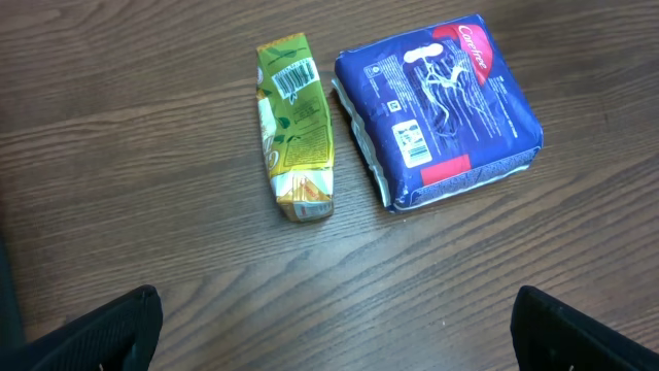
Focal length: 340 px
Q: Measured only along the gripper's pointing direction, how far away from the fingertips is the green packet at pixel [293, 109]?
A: around 16.9 centimeters
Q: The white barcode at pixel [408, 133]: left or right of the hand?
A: right
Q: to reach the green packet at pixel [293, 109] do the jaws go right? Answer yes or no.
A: no
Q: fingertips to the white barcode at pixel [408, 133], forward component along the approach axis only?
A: around 15.8 centimeters
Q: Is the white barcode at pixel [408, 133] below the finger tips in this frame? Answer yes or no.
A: no
